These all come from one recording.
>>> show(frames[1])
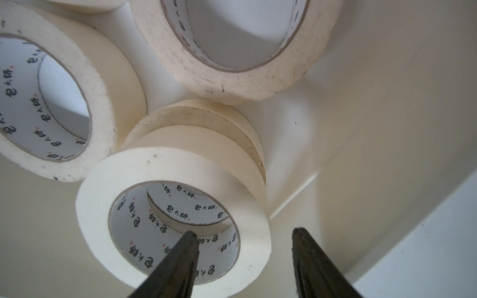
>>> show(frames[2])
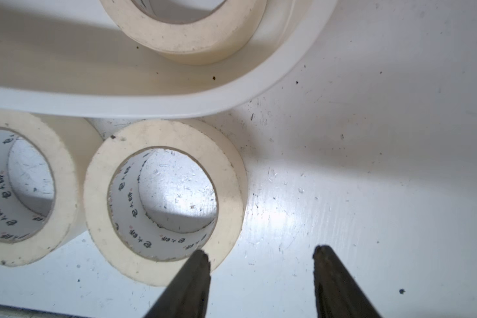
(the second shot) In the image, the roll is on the left.
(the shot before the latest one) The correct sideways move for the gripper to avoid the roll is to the right.
